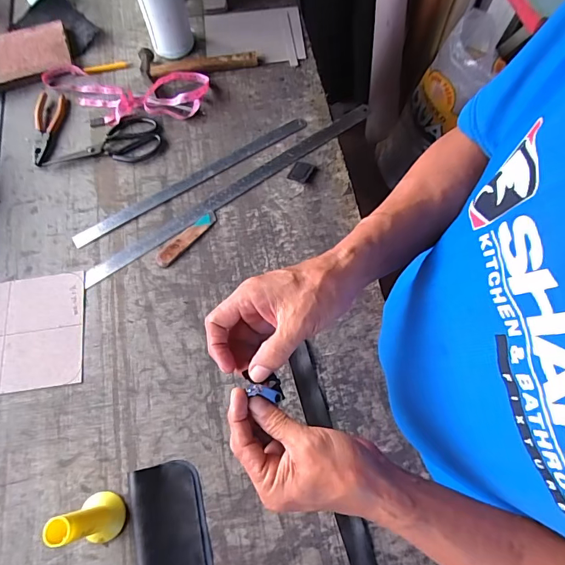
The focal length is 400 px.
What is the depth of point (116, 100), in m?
0.779
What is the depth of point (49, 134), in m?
0.778
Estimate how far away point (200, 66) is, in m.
0.809
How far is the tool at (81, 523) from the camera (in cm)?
48.9
